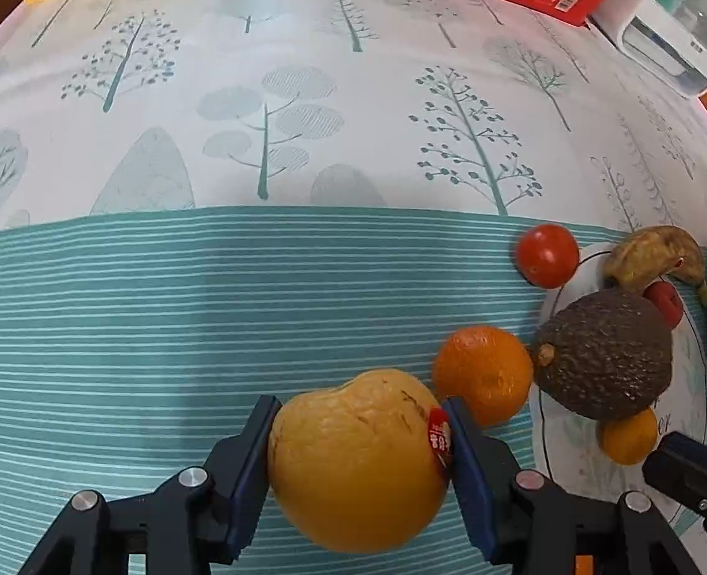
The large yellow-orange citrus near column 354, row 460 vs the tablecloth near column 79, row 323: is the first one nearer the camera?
yes
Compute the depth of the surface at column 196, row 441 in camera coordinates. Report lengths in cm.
About 13 cm from the camera.
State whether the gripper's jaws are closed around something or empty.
Closed around something
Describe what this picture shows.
A black gripper holds a large yellow-orange fruit above a table with a tree-patterned and teal striped covering, with other produce including a tomato, an avocado and a banana to the right.
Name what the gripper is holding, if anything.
A large yellow-orange fruit
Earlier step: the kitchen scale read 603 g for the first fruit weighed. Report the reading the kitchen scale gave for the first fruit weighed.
603 g
